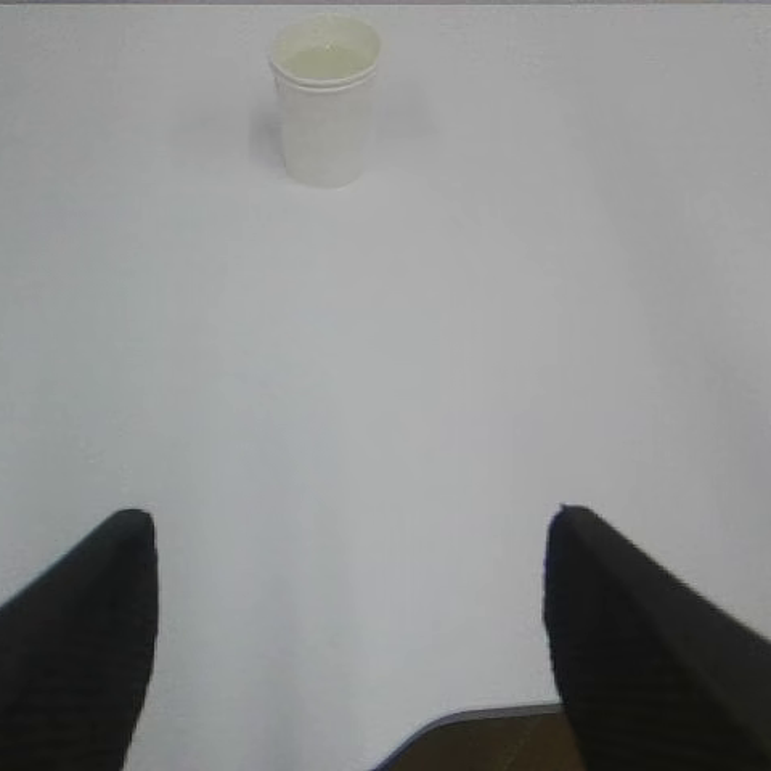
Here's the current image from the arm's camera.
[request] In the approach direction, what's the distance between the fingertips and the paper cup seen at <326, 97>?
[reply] 0.390 meters.
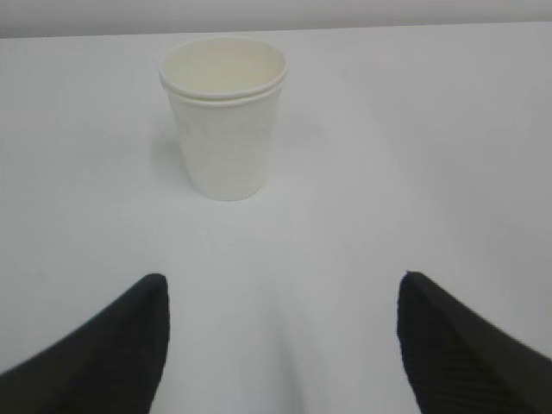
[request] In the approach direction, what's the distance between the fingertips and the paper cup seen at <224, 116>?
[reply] 0.123 meters.
